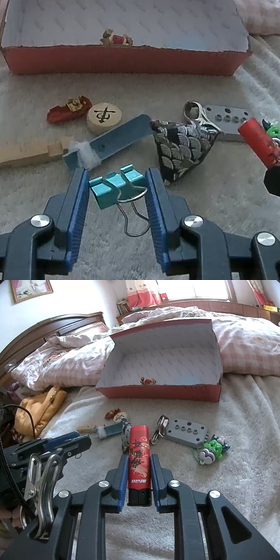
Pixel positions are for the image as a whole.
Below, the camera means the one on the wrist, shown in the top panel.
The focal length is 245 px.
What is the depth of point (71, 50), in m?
0.226
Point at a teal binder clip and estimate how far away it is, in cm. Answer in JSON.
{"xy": [116, 187], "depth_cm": 11.2}
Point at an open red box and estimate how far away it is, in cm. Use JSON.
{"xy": [122, 59], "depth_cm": 24.6}
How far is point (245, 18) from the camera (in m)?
0.351
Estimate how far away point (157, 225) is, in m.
0.083
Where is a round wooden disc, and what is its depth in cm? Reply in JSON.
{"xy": [104, 117], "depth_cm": 20.7}
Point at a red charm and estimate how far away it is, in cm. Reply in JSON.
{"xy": [68, 109], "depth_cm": 21.3}
